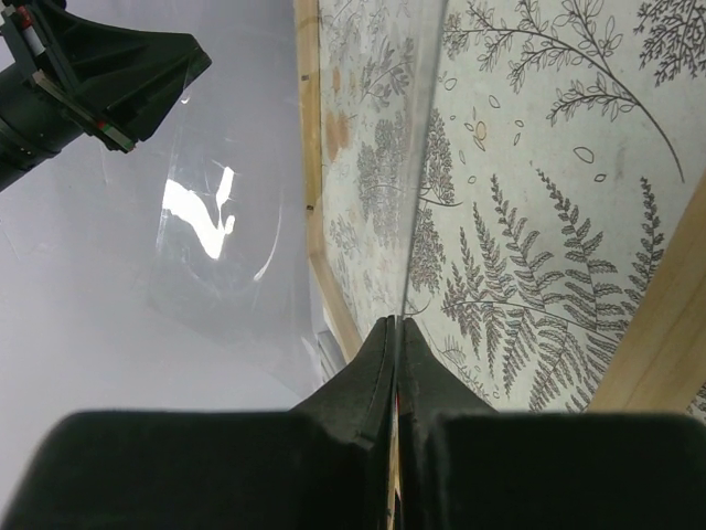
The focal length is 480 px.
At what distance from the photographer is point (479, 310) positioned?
0.691 ft

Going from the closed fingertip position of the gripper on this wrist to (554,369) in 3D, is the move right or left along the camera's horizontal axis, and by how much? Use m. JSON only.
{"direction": "right", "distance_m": 0.058}

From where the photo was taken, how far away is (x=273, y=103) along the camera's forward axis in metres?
0.558

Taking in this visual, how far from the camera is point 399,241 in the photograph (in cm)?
29.4

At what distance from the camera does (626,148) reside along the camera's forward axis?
0.119 meters

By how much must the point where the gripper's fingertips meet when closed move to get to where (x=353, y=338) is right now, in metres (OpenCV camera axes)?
(-0.012, 0.050, 0.307)

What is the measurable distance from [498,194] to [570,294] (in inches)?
2.03

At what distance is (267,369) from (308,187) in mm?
282

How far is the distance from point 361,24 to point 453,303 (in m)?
0.188

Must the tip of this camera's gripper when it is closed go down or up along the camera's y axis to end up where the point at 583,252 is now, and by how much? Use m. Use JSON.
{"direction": "up", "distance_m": 0.024}

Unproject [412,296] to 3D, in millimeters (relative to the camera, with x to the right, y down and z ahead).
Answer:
(36, 19, 289)

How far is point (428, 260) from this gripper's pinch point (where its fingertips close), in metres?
0.112

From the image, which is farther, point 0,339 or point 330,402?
point 0,339

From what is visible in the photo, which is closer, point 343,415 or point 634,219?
point 343,415

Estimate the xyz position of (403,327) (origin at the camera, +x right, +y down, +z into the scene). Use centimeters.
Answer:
(1.4, 1.7, 13.2)

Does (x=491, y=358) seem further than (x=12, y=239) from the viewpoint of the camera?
No

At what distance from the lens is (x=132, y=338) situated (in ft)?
1.961

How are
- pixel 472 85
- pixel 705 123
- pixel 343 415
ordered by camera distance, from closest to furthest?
pixel 343 415, pixel 705 123, pixel 472 85

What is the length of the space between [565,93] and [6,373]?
0.647 metres

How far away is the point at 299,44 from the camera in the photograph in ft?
1.403

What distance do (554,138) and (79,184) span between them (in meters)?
0.526

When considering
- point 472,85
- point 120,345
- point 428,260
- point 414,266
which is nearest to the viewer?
point 472,85

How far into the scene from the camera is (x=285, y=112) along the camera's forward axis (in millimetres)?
564

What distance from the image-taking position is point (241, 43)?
1.746 feet

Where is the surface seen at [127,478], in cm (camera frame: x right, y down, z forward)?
(-1.5, 1.4, 3.2)

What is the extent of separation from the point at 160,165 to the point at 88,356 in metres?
0.242

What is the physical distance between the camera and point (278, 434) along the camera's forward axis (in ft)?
0.108
